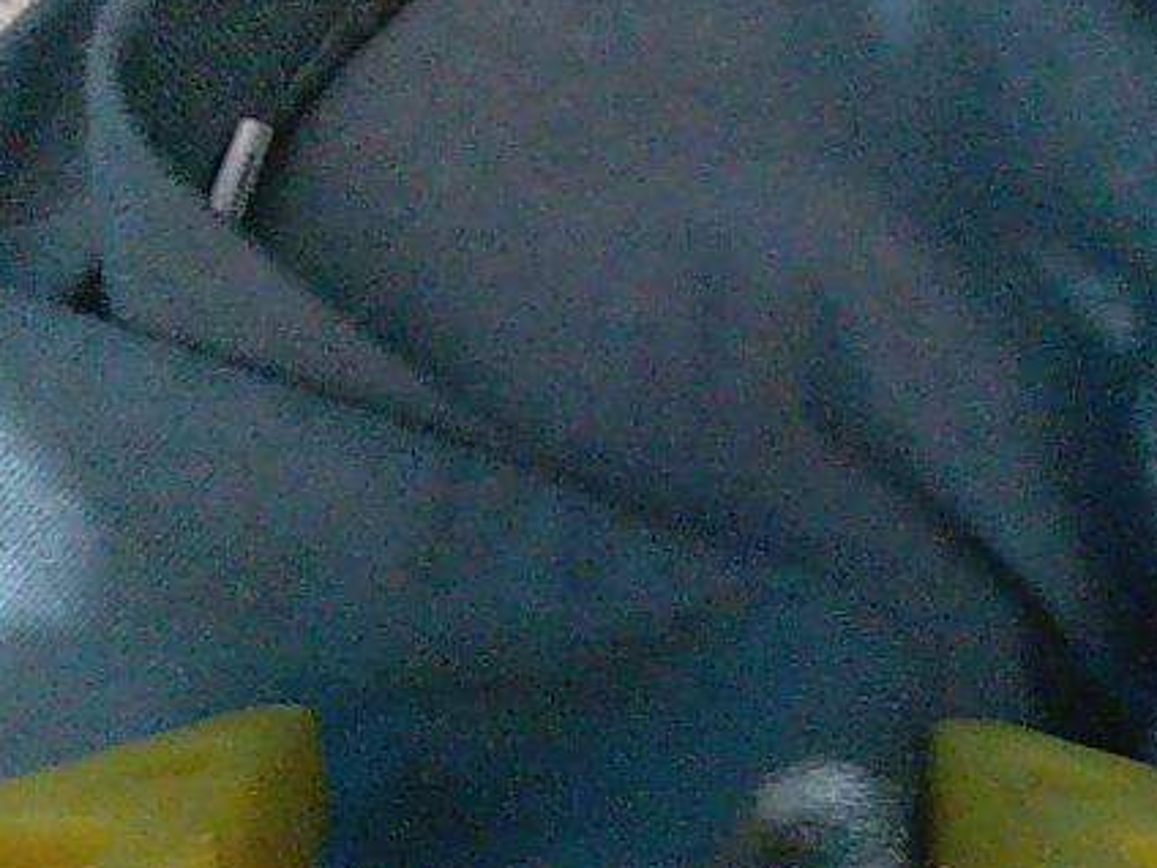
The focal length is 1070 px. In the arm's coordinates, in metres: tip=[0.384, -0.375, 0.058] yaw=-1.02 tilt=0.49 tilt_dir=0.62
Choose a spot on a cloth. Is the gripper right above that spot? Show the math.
Cloth: pixel (844, 271)
Spot straight below the gripper: (620, 771)
Offset right in the picture ≈ 0.022 m
Offset up in the picture ≈ 0.046 m
Picture right, in the arm's axes = (cos(yaw), sin(yaw)) = (cos(-1.02), sin(-1.02)) = (0.523, -0.852)
Picture up, in the arm's axes = (-sin(yaw), cos(yaw)) = (0.852, 0.523)
Move = offset right * picture right + offset up * picture up = 0.022 * (0.523, -0.852) + 0.046 * (0.852, 0.523) = (0.051, 0.005) m
Target = tip + move = (0.384, -0.375) + (0.051, 0.005) = (0.435, -0.370) m
Length of the move = sqrt(0.051^2 + 0.005^2) = 0.051 m
Lined up (within 0.02 m)? 0.051 >= 0.02, so no
